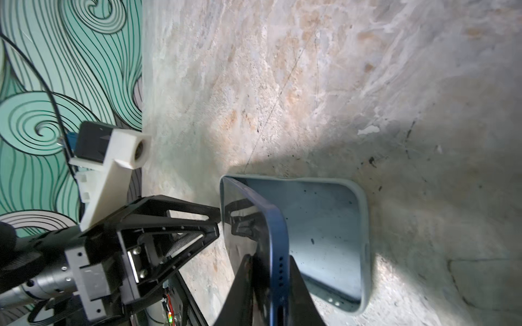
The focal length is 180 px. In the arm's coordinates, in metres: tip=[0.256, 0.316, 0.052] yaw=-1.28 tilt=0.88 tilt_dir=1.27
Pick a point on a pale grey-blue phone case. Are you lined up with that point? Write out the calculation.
Pale grey-blue phone case: at (325, 225)
Spot straight below the gripper: (314, 236)
Gap right in the image ≈ 0.008 m
Gap up in the image ≈ 0.009 m
Image right, in the arm's axes = (cos(yaw), sin(yaw)) = (cos(-1.28), sin(-1.28)) = (0.287, -0.958)
Image up, in the arm's axes = (-sin(yaw), cos(yaw)) = (0.958, 0.287)
Move = gap right · image right + gap up · image up = 0.008 · (0.287, -0.958) + 0.009 · (0.958, 0.287) = (0.011, -0.005) m
Target = tip + move = (0.256, 0.316) + (0.011, -0.005) = (0.267, 0.311) m
Length of the move = √(0.011² + (-0.005)²) = 0.012 m
Lined up (within 0.02 m)? 0.012 < 0.02, so yes
